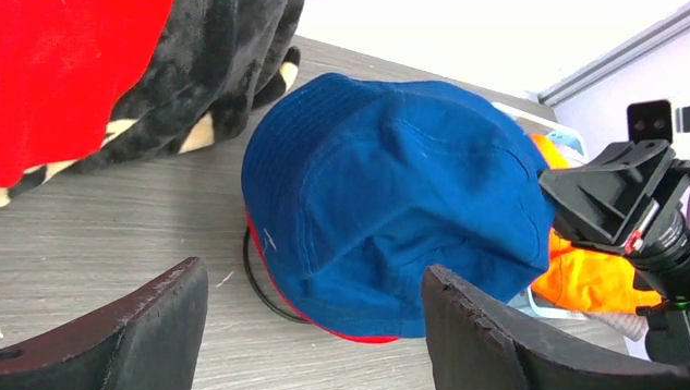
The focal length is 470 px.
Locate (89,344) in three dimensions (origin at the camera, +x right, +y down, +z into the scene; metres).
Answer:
(-0.043, 0.025, 0.076)

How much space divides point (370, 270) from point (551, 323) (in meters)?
0.457

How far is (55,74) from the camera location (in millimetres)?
245

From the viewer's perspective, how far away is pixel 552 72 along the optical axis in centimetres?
87.6

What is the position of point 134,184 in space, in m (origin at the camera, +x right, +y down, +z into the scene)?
(-0.200, -0.010, 0.437)

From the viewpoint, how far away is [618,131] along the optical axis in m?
0.849

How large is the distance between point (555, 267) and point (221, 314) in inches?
16.39

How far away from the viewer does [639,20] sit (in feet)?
2.553

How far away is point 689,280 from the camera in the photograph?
416 millimetres

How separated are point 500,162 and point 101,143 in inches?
10.96

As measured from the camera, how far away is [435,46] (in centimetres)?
74.2

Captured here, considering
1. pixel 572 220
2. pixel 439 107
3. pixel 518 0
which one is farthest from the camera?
pixel 518 0

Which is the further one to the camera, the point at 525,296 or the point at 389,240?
the point at 525,296

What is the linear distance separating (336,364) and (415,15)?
478 mm

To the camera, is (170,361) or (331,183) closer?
(170,361)

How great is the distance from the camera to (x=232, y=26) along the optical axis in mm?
312

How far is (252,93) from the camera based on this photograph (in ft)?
1.454

